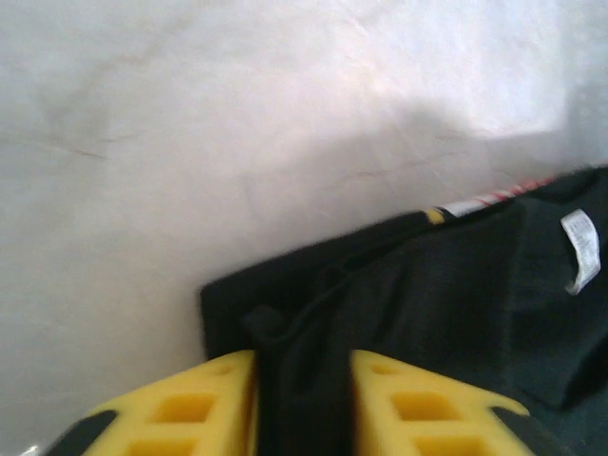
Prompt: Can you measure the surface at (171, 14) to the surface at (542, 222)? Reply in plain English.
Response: The surface at (171, 14) and the surface at (542, 222) sit about 0.122 meters from each other.

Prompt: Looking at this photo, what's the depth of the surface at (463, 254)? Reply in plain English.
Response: The z-distance from the camera to the surface at (463, 254) is 0.107 meters.

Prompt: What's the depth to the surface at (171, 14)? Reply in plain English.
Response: From the viewpoint of this photo, the surface at (171, 14) is 0.078 meters away.

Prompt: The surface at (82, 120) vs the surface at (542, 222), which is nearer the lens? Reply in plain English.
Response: Of the surface at (82, 120) and the surface at (542, 222), the one in front from the camera's view is the surface at (82, 120).

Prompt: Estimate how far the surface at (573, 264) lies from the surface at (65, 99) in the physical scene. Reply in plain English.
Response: The surface at (573, 264) lies at a distance from the surface at (65, 99) of about 0.154 meters.

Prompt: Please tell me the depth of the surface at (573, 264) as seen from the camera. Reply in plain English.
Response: The depth of the surface at (573, 264) is 0.126 meters.

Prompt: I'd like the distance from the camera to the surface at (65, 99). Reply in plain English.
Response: The surface at (65, 99) appears at a camera distance of 0.070 meters.

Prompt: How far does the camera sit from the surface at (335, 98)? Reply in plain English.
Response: Measured from the camera, the surface at (335, 98) is 0.106 meters away.

